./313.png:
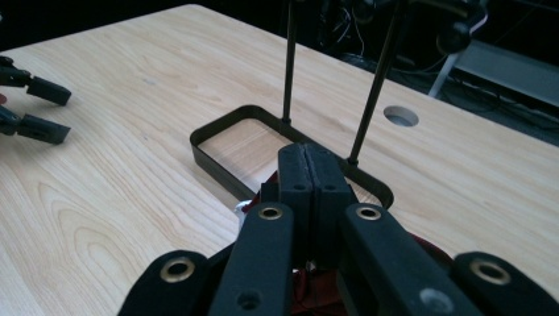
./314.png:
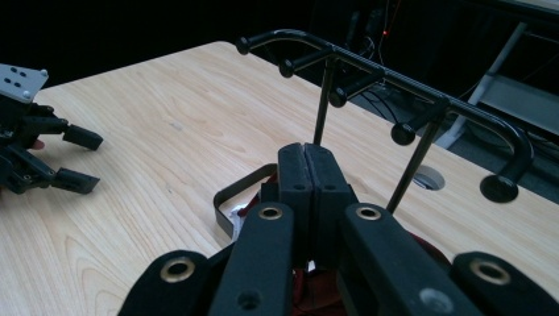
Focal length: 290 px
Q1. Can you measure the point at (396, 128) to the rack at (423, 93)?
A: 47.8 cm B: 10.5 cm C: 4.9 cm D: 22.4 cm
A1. C

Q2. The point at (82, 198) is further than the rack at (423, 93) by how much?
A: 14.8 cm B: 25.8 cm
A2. A

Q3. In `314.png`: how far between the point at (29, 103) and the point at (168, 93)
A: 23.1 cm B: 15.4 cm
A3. A

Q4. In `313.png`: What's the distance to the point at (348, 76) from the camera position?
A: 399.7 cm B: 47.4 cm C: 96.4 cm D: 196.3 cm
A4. B

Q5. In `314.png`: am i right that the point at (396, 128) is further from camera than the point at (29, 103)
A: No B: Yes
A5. A

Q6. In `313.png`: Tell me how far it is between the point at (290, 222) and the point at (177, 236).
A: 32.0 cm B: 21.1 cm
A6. B

